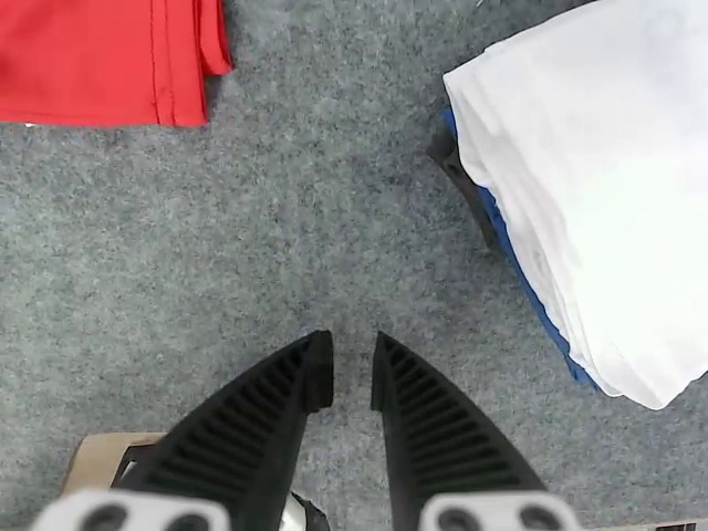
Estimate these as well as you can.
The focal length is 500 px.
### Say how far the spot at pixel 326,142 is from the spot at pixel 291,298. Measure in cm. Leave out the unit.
7.6

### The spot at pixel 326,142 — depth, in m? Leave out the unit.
0.222

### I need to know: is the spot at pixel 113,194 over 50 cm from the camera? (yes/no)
No

